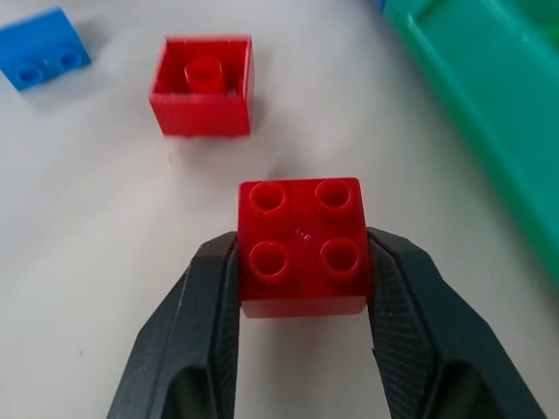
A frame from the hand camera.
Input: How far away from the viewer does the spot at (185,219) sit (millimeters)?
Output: 134 millimeters.
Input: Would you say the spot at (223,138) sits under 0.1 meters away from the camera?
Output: Nope.
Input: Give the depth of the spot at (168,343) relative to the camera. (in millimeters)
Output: 62 millimeters.
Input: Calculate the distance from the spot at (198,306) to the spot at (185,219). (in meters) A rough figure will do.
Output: 0.07 meters.
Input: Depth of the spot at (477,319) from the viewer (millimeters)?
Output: 63 millimeters.
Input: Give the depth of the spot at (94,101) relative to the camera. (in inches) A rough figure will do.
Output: 6 inches.
